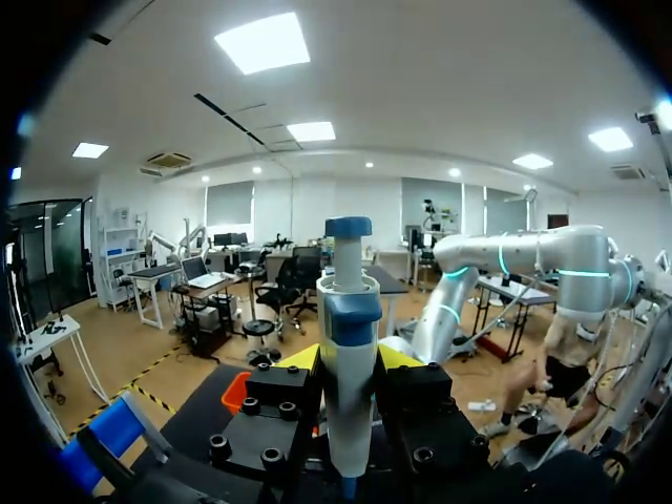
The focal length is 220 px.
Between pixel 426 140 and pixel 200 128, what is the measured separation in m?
3.19

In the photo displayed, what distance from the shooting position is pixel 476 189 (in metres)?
4.98

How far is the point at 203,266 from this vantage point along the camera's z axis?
6.833ft

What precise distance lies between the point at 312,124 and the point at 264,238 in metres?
3.49

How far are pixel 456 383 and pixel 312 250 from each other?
2692 millimetres

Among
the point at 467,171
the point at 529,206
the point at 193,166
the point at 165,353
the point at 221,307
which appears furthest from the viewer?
the point at 529,206

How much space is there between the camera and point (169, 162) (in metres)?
2.71

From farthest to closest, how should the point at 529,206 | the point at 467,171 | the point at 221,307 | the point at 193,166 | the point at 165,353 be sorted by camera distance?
the point at 529,206 > the point at 467,171 > the point at 193,166 > the point at 221,307 > the point at 165,353

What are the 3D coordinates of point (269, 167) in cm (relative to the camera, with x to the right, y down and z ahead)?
(-159.2, -195.6, 406.7)

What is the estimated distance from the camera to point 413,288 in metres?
4.61

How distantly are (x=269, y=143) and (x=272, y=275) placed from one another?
2.31m

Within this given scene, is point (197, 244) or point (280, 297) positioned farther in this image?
point (197, 244)

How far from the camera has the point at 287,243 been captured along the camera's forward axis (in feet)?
14.76

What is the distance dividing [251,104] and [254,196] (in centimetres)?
357.6

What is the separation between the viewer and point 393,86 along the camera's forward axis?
5.161 ft

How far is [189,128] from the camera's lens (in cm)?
191.5

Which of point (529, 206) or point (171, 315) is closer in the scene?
point (171, 315)

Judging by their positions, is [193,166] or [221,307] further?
[193,166]

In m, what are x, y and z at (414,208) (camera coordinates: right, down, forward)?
(1.610, -1.316, 5.096)

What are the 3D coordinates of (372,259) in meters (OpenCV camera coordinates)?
(0.411, -0.053, 3.668)

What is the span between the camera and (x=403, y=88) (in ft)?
5.23

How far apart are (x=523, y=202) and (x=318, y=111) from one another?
5.77 m

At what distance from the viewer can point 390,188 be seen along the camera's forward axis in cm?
501.6
